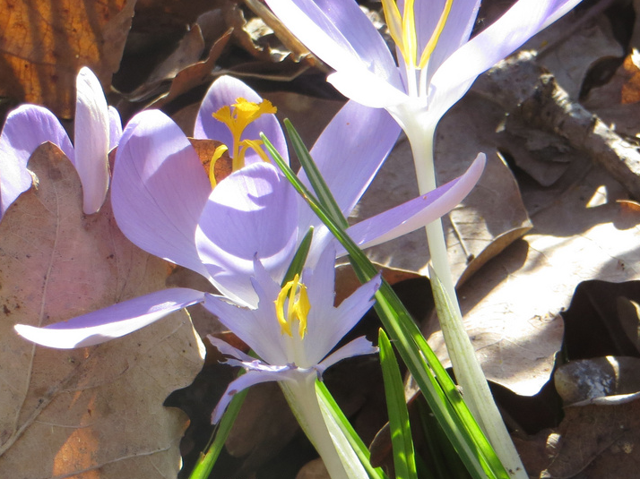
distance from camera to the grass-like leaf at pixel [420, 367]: 186mm
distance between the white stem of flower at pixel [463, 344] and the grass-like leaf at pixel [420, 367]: 8mm
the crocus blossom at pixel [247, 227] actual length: 67mm
